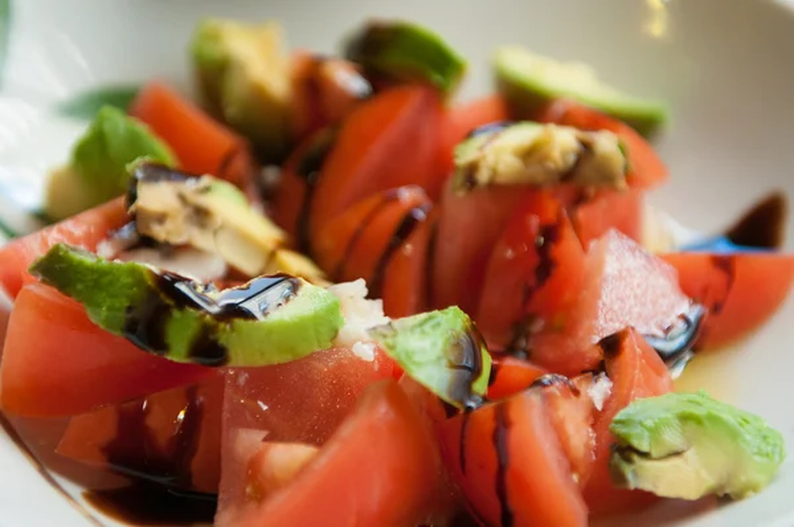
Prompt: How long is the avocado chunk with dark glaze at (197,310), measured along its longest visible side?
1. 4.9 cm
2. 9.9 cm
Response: 1

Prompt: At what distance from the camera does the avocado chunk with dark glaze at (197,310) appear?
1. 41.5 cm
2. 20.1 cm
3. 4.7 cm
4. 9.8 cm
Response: 2

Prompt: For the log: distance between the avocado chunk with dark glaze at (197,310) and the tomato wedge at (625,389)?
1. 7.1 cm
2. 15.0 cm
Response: 1

